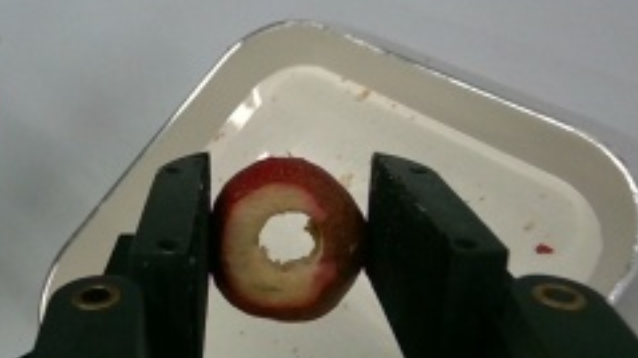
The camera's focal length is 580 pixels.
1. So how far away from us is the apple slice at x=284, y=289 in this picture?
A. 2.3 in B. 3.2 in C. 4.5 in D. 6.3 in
B.
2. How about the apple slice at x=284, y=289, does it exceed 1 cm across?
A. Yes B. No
A.
